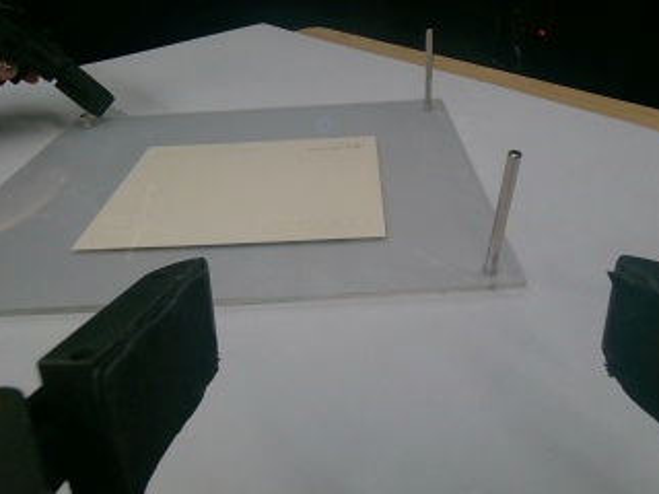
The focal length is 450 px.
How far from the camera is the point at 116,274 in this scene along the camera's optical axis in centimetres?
25.2

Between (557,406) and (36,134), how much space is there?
0.449 m

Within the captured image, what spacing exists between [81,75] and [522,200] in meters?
0.380

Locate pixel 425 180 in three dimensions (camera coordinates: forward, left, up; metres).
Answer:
(0.307, -0.067, 0.047)

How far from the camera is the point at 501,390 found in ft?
0.582

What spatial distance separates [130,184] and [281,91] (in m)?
0.195

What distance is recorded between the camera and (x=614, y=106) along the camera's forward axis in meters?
0.433

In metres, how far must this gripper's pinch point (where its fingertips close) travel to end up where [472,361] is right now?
0.099

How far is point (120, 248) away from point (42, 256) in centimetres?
4.3

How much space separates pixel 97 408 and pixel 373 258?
196 millimetres

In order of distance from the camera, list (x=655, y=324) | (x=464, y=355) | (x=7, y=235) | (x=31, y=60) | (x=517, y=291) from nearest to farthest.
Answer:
(x=655, y=324) → (x=464, y=355) → (x=517, y=291) → (x=7, y=235) → (x=31, y=60)

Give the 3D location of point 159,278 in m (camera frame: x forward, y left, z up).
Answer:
(0.083, 0.030, -0.006)

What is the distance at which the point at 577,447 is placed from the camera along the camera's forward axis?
156mm

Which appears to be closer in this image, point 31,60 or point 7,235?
point 7,235

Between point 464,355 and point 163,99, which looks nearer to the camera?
point 464,355

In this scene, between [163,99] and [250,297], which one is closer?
[250,297]

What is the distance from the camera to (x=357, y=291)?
22.8 centimetres

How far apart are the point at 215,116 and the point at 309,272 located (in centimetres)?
23.8

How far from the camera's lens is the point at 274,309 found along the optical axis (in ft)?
0.729

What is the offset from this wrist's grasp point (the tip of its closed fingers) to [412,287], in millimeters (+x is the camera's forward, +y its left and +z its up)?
(116, -24, -14)

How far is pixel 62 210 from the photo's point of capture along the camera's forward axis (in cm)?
30.6

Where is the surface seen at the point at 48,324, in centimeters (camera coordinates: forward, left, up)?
(22.8, 13.5, -3.7)

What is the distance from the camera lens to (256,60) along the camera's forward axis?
1.783ft

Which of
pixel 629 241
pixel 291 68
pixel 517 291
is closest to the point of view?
pixel 517 291

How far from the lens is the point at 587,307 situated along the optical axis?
0.206 metres

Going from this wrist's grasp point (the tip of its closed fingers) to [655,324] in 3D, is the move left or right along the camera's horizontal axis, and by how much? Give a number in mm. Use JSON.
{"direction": "right", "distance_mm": 38}

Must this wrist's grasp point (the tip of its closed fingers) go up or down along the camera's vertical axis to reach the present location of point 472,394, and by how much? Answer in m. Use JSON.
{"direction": "down", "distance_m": 0.053}
